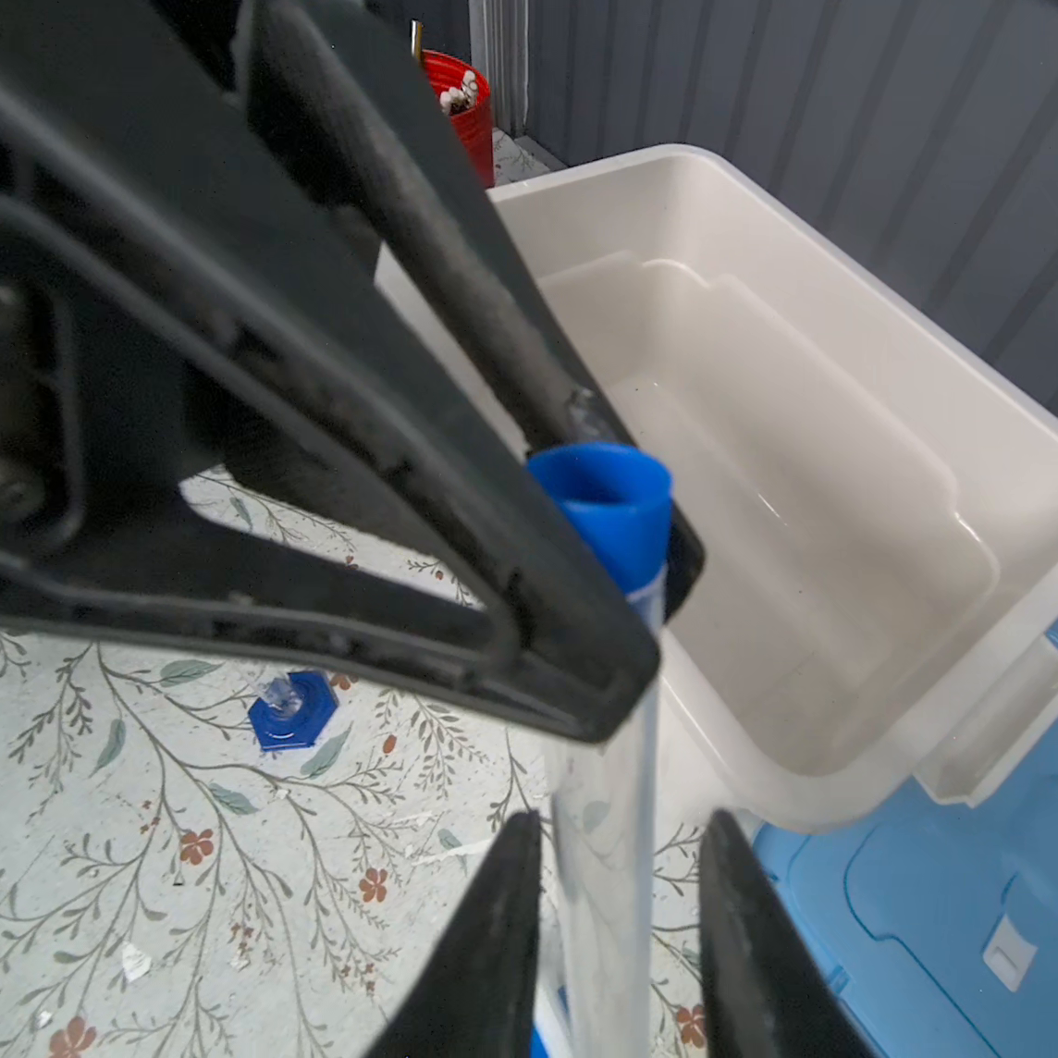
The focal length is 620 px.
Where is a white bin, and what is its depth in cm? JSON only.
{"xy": [904, 512], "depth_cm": 37.0}
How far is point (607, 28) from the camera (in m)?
0.610
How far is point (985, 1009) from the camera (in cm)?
30.1
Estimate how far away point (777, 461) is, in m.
0.438
